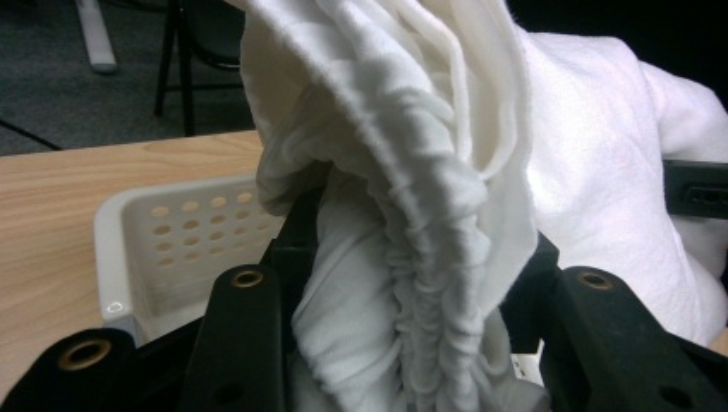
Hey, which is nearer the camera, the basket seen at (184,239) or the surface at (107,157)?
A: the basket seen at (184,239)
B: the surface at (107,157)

A

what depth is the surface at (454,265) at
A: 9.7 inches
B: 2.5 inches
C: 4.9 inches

B

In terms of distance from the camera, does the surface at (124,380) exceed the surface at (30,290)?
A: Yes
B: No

B

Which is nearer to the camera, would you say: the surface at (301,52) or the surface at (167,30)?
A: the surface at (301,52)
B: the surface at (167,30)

A

